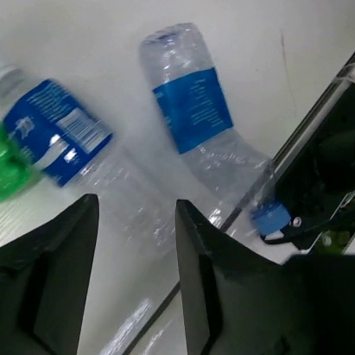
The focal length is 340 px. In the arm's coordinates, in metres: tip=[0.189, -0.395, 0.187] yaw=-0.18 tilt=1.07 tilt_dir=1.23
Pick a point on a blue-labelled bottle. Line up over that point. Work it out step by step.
Blue-labelled bottle: at (58, 134)
Spot straight below the gripper: (91, 214)
Gap right in the picture ≈ -0.033 m
Gap up in the picture ≈ 0.056 m
Picture right, in the arm's axes = (cos(yaw), sin(yaw)) = (cos(-0.18), sin(-0.18)) = (0.984, -0.179)
Picture up, in the arm's axes = (-sin(yaw), cos(yaw)) = (0.179, 0.984)
Move = gap right × picture right + gap up × picture up = -0.033 × (0.984, -0.179) + 0.056 × (0.179, 0.984) = (-0.022, 0.061) m
New position = tip + move = (0.189, -0.395) + (-0.022, 0.061) = (0.167, -0.334) m
Length of the move = √((-0.022)² + 0.061²) = 0.065 m
Lined up before the move (within 0.02 m)? 0.065 ≥ 0.02, so no
